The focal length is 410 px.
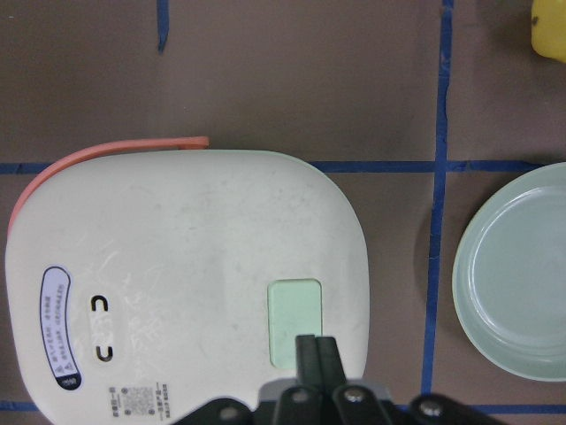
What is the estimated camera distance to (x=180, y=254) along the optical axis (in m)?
0.191

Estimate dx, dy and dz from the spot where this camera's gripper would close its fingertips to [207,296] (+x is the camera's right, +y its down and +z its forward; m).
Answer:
(-0.049, -0.019, 0.034)

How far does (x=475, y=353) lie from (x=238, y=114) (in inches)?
12.60

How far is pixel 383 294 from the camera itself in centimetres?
38.8

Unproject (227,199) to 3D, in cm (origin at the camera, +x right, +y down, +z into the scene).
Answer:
(-2.8, -0.5, 19.0)

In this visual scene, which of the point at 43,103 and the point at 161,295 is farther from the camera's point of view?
the point at 43,103

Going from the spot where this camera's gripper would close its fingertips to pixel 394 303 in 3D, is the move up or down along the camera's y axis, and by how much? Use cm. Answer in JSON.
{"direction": "down", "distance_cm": 2.9}

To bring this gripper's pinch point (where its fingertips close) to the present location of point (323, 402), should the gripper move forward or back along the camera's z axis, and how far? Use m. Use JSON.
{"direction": "back", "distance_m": 0.047}

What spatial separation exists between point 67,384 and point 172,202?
0.351 feet

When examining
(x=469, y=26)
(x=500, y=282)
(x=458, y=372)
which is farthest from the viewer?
(x=458, y=372)

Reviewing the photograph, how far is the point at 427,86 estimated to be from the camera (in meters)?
0.357

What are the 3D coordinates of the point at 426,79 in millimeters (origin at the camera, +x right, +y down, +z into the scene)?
(121, -114, 356)

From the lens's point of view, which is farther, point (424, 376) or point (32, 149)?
point (424, 376)

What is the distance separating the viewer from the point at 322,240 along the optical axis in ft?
0.635

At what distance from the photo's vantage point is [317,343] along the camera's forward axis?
0.149 m

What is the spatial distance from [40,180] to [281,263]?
0.144m

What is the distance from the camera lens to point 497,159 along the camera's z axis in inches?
14.42

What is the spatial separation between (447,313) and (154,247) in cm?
30.4

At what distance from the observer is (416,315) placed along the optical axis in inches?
15.39

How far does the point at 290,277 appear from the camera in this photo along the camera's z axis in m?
0.194

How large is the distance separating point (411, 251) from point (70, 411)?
0.959ft

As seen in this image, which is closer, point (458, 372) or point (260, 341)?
point (260, 341)

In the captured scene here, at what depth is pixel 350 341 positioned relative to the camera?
20.4cm

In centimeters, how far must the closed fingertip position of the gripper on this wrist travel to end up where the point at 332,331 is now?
4.2

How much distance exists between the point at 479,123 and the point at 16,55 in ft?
1.357

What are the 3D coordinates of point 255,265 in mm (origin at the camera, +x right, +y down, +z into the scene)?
(-16, 26, 192)

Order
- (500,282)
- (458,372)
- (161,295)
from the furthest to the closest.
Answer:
(458,372) → (500,282) → (161,295)
